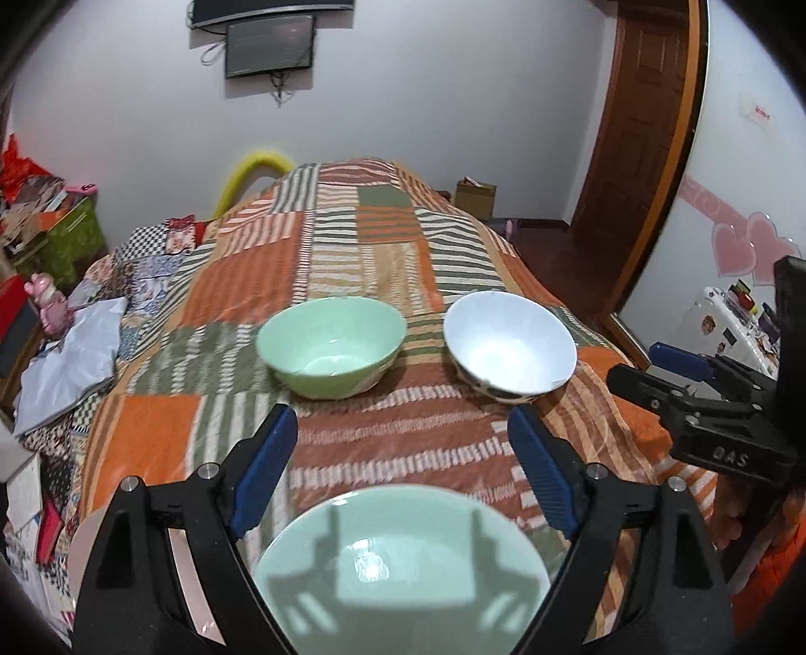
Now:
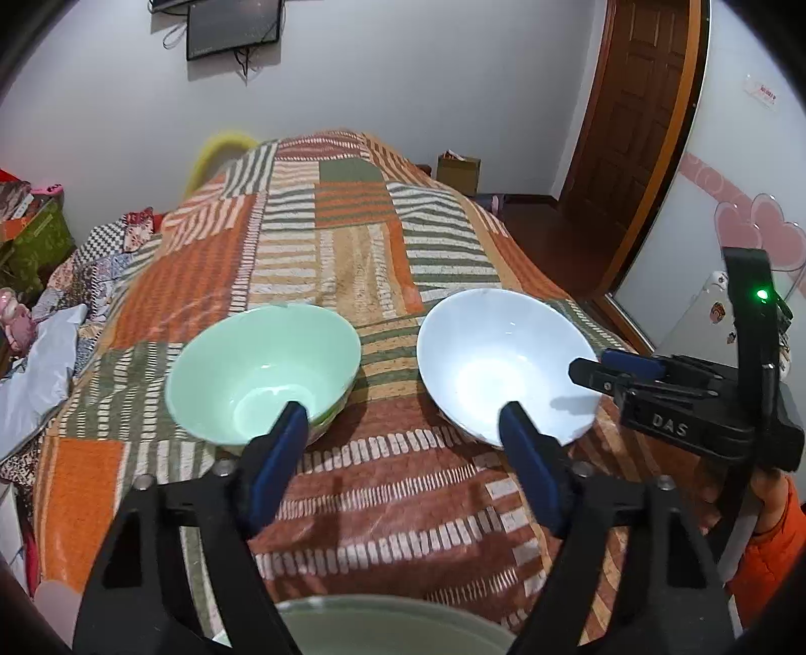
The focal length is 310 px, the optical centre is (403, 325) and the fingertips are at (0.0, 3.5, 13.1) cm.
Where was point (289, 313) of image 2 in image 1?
[350, 302]
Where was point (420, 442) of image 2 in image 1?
[444, 392]
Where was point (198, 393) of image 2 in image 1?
[278, 354]
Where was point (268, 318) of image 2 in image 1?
[333, 305]
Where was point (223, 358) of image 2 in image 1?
[296, 333]
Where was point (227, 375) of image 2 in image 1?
[298, 345]
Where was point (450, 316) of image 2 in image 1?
[468, 308]
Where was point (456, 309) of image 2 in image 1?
[471, 303]
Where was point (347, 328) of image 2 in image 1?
[396, 314]
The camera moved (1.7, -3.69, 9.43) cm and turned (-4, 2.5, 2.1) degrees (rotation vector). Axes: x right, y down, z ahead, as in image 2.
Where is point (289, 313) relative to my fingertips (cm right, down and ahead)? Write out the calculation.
Same point in image 1: (350, 302)
Lens distortion: too large to triangulate
Depth by eye ~ 24.7 cm
Right of the camera ~ -9.6 cm
Down from the camera ~ -1.0 cm
From the fingertips = (right, down, depth) - fingertips = (-9.6, -1.0, 24.7) - (0.0, 3.5, 13.1) = (-9.6, -4.5, 11.6) cm
Would closing now pinch that exact spot? no
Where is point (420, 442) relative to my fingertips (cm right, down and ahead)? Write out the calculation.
Same point in image 1: (444, 392)
Lens distortion: small
Corrected for the turn = (444, 392) rotated by (4, -2.5, -2.1) degrees = (432, 368)
Disparity in y = 368 - 442 = -74 px
Pixels from centre = 368 - 325 = 43 px
Depth = (focal length * move down - pixels from centre * move ahead) / disparity = (310 * (-3.69) - 43 * 9.43) / (-74) = (-1143.9 - 405.49) / (-74) = -1549.39 / (-74) = 20.9 cm
Right of the camera ~ 1.2 cm
Down from the camera ~ 8.2 cm
From the fingertips = (right, down, depth) - fingertips = (1.2, 8.2, 20.9) - (0.0, 3.5, 13.1) = (1.2, 4.7, 7.8) cm
Would closing now pinch that exact spot? no
